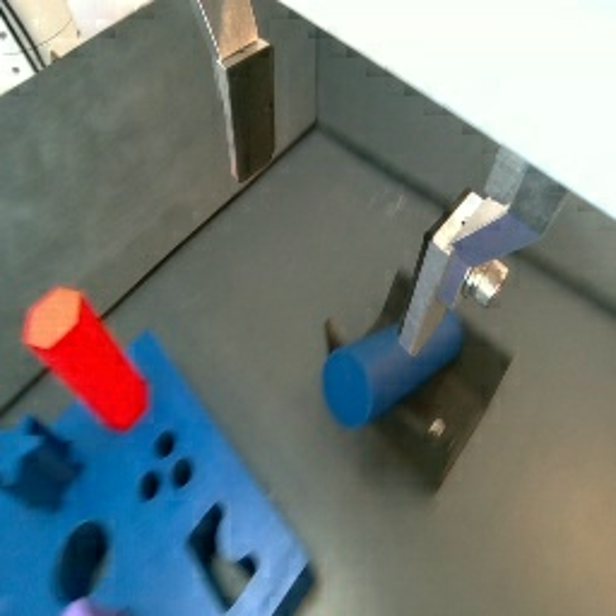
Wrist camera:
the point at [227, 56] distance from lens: 12.2 cm
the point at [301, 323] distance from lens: 41.2 cm
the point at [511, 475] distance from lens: 30.9 cm
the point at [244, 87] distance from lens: 12.5 cm
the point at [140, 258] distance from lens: 47.0 cm
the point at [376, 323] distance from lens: 39.0 cm
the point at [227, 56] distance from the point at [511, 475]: 31.8 cm
